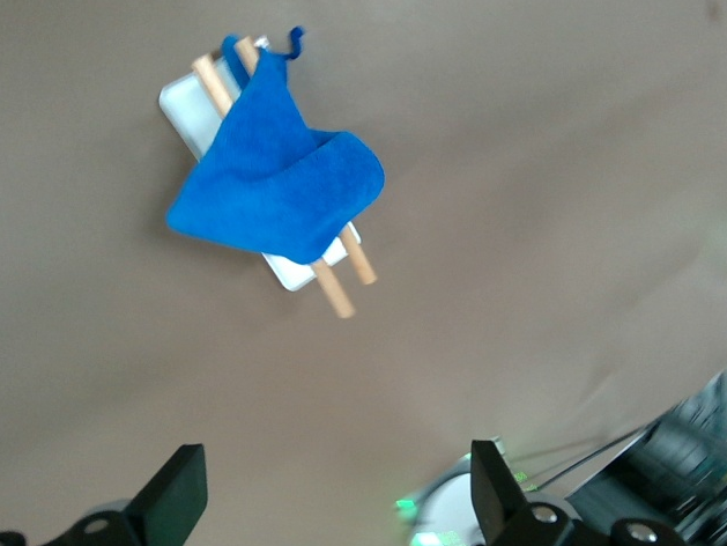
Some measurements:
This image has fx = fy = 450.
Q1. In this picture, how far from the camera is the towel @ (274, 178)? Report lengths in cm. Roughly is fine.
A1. The camera is 34 centimeters from the towel @ (274, 178).

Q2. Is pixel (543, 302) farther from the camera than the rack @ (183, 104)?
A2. Yes.

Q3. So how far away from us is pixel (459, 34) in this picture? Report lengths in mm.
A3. Pixel (459, 34) sits about 522 millimeters away.

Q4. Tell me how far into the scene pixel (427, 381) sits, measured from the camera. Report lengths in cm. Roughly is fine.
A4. I'd estimate 64 centimeters.

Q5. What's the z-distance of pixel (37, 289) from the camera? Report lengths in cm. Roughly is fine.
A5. 43 centimeters or so.

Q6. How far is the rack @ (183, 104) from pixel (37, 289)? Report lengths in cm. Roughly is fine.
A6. Roughly 22 centimeters.

